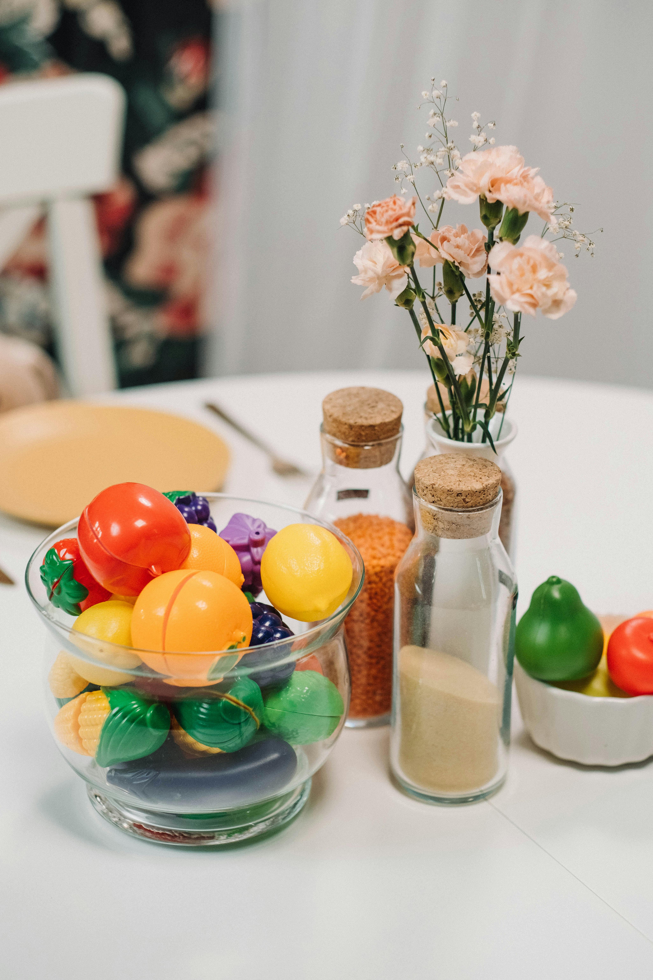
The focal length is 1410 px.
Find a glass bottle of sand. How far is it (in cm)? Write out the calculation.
Pixel: (452, 636)
Edges: (449, 801), (458, 457)
Size in the image = sqrt((458 - 449)^2 + (801 - 457)^2) = 344 px
Real size: about 18.7 cm
Depth = focal length * real size / size in the image = 1410 * 18.7 / 344 = 76.6 cm
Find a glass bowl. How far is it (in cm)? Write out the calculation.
Pixel: (199, 702)
Edges: (52, 731), (348, 693)
Size in the image = sqrt((348 - 52)^2 + (731 - 693)^2) = 298 px
Real size: about 15.3 cm
Depth = focal length * real size / size in the image = 1410 * 15.3 / 298 = 72.4 cm
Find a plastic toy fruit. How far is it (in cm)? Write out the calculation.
Pixel: (209, 775)
Edges: (109, 783), (295, 767)
Size in the image = sqrt((295 - 109)^2 + (783 - 767)^2) = 187 px
Real size: about 9.6 cm
Depth = focal length * real size / size in the image = 1410 * 9.6 / 187 = 72.4 cm
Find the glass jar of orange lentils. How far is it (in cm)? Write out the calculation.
Pixel: (370, 525)
Edges: (358, 387), (376, 722)
Size in the image = sqrt((376 - 358)^2 + (722 - 387)^2) = 335 px
Real size: about 20.0 cm
Depth = focal length * real size / size in the image = 1410 * 20.0 / 335 = 84.2 cm
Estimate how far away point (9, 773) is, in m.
0.820
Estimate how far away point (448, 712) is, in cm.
77.2
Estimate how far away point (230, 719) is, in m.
0.696
